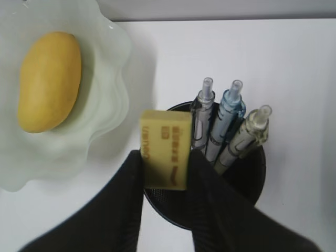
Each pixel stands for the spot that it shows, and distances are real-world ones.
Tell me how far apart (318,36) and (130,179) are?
0.827ft

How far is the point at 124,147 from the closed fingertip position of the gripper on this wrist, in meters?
0.173

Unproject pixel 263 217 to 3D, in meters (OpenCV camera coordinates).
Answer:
(0.026, 0.027, 0.070)

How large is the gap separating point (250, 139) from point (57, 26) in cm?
28.1

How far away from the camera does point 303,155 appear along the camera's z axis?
0.230m

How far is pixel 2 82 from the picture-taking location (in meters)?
0.331

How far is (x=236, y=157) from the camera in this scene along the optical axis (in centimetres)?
17.9

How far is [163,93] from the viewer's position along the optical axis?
0.288 meters

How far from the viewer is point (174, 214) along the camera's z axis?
168mm

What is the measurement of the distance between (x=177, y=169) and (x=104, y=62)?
237 mm

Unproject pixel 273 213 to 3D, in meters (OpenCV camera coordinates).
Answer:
(0.092, 0.085, 0.228)

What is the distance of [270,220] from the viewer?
0.068m

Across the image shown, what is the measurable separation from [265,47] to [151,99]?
13.3 centimetres

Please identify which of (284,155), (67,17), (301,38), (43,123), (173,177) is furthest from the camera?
(67,17)

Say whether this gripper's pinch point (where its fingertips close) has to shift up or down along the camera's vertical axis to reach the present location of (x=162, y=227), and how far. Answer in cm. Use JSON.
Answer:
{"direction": "down", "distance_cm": 8.4}

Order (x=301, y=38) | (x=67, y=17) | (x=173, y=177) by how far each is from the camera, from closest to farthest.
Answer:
(x=173, y=177) → (x=301, y=38) → (x=67, y=17)

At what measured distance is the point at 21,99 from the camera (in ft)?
0.930

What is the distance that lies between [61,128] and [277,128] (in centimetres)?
24.5

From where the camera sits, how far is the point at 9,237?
0.994 feet

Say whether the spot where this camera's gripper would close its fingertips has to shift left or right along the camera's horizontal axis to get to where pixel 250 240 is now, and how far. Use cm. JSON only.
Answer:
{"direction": "right", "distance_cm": 1.9}

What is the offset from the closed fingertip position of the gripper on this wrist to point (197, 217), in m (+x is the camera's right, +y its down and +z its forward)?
(0.012, 0.012, -0.025)

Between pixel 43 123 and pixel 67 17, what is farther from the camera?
pixel 67 17

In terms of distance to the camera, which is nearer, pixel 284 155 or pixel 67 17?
pixel 284 155

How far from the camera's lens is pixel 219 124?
0.167 meters

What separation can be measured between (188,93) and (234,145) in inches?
4.82

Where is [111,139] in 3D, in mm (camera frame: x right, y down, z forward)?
(-65, 27, 293)

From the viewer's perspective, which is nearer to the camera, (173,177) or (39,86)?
(173,177)
